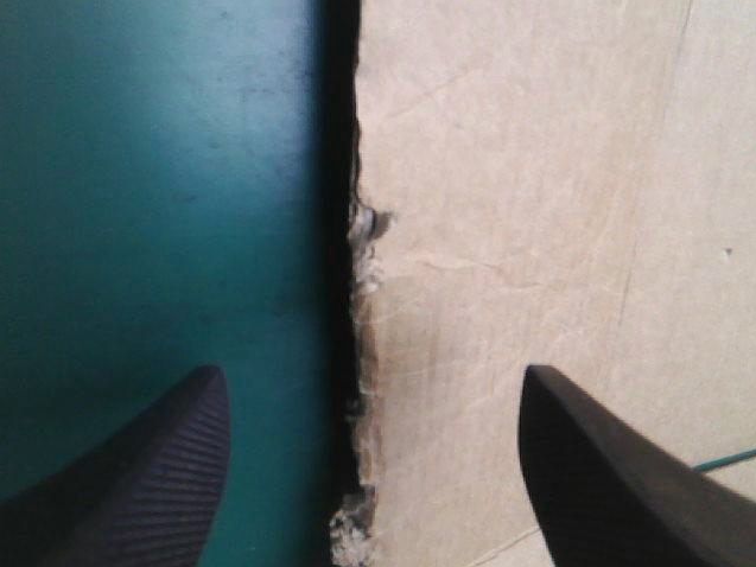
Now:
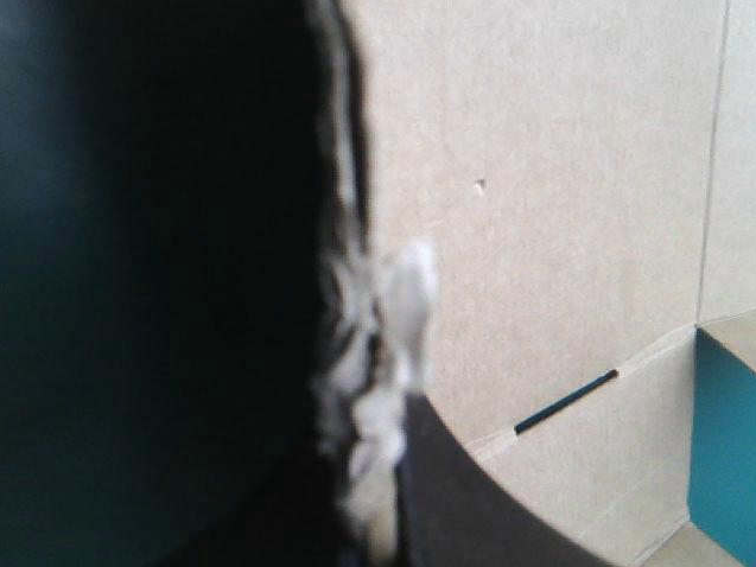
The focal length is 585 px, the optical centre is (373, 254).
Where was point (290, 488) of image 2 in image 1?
on the gripper
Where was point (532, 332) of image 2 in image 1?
[731, 390]
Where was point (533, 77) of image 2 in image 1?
out of view
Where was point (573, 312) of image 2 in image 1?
out of view
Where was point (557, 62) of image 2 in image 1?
out of view
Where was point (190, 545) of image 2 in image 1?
on the gripper
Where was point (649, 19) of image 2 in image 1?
out of view
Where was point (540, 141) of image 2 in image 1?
out of view
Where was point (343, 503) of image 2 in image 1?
on the gripper
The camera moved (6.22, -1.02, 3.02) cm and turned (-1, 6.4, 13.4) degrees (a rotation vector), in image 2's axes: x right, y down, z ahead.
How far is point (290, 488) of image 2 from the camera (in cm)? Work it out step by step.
In image 1: it moves with the camera, so can't triangulate
Depth by eye ~ 7.4 cm
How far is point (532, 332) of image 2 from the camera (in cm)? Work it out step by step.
In image 1: (731, 390)
Lens distortion: small
Without the rotation = (731, 390) rotated by (1, -6.4, -13.4) degrees = (665, 298)
Parallax in x = 665 - 532 = 133 px
Pixels from centre = 665 - 373 = 292 px
Depth = (focal length * move right - pixels from centre * move ahead) / parallax = (585 * 6.22 - 292 * 3.02) / 133 = (3638.7 - 881.84) / 133 = 2756.86 / 133 = 20.7 cm
